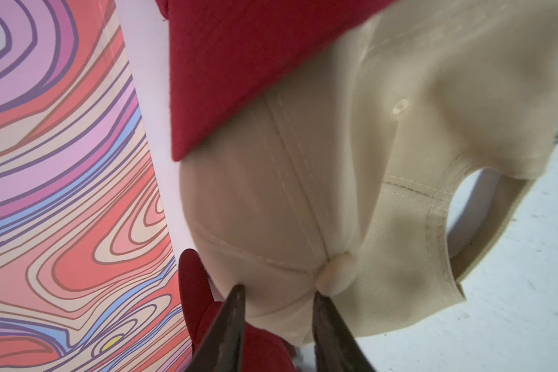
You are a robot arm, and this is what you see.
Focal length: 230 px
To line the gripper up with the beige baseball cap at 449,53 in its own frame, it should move 0.06 m to the right and 0.08 m up.
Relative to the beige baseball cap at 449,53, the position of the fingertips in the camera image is lower.
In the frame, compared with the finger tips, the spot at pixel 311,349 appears lower.
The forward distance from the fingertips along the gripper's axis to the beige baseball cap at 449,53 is 0.03 m.
